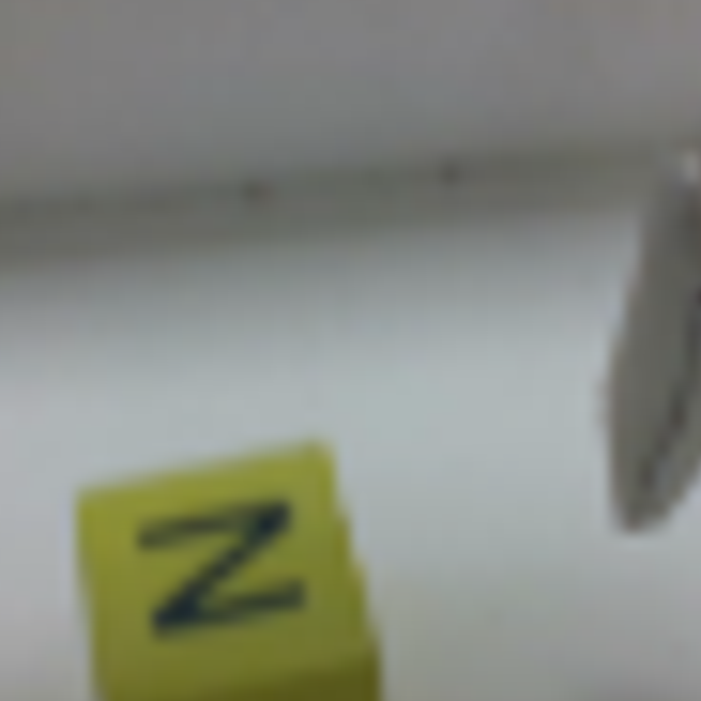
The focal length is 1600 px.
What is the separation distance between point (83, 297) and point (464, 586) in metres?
0.08

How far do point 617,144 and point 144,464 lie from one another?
0.318 ft

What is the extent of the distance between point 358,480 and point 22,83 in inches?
3.15

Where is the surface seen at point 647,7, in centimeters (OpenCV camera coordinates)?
(4.5, -5.2, 24.7)

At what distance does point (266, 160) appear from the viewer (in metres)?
0.27

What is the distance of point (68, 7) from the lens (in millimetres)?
235

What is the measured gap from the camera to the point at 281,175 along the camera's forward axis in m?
0.27

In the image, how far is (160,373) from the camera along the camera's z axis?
0.25m

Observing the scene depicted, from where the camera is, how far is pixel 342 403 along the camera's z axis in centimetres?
24.4

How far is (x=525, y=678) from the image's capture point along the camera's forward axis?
215mm

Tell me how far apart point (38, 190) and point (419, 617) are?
0.10m

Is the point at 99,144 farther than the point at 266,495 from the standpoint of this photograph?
Yes

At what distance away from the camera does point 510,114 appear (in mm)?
263

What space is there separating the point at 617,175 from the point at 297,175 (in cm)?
5.3

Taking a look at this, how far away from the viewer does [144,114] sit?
0.838 ft

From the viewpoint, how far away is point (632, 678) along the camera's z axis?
21.4 cm

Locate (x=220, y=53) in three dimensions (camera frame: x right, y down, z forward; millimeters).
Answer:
(-20, -45, 246)

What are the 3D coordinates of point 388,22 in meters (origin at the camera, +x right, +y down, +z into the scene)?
(0.006, -0.049, 0.244)

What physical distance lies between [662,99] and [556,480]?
0.228 ft

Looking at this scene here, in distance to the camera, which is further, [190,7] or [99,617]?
[190,7]
